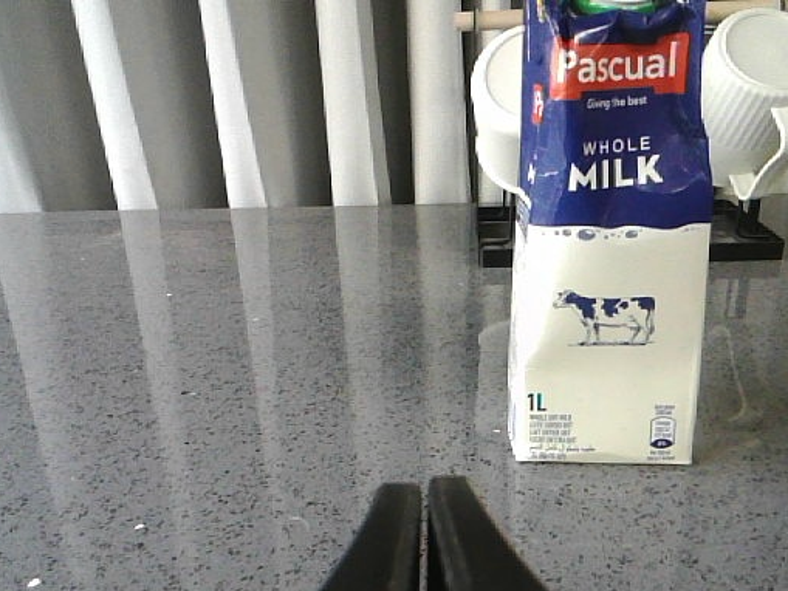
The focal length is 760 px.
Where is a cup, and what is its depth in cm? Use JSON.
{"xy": [494, 85], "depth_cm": 49.9}
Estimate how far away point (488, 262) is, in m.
0.571
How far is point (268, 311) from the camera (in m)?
0.507
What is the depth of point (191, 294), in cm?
54.4
